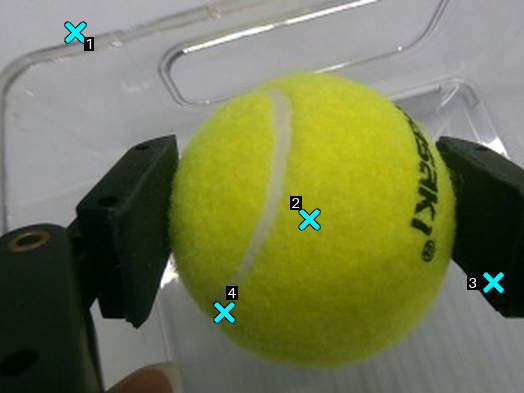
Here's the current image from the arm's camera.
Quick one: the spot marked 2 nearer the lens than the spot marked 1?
Yes

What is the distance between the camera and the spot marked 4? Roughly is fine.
About 3in

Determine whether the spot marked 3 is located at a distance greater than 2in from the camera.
Yes

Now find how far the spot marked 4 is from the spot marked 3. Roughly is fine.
About 2in

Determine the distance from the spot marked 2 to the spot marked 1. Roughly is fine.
About 7in

